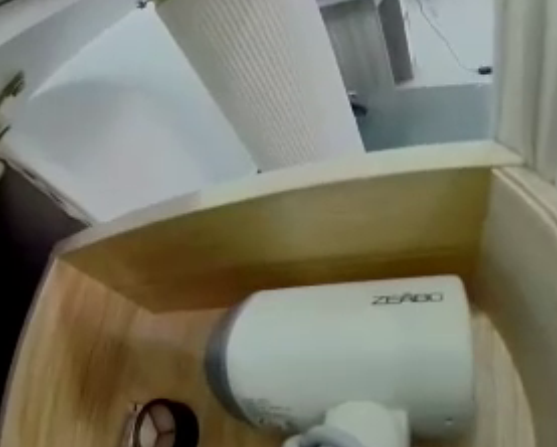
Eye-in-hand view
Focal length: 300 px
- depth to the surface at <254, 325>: 0.109 m.
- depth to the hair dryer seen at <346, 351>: 0.090 m.
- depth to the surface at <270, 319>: 0.108 m.
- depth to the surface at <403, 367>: 0.080 m.
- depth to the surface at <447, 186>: 0.109 m.
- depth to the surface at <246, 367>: 0.105 m.
